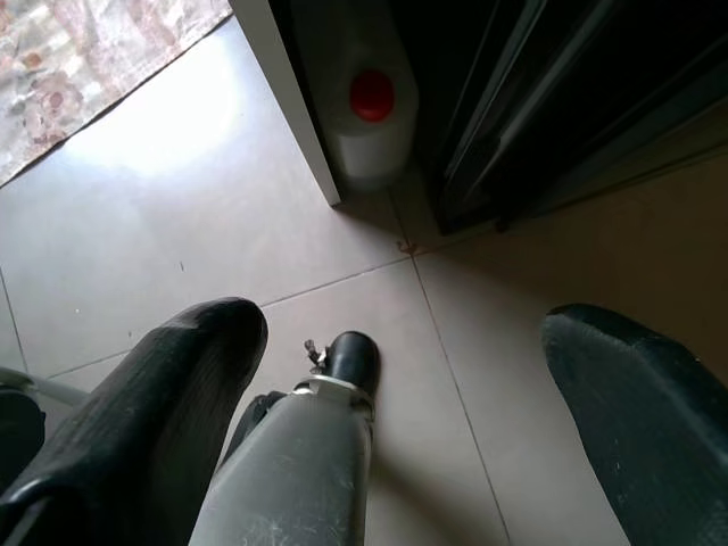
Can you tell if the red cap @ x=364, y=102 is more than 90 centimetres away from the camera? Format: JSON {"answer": false}
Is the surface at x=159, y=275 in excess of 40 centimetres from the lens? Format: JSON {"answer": true}
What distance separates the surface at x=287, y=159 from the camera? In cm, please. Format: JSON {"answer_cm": 67.6}
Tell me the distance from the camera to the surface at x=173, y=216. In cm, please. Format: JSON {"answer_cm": 68.3}
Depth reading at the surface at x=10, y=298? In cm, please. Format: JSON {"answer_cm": 69.2}
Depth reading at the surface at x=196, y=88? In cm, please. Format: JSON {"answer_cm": 69.5}
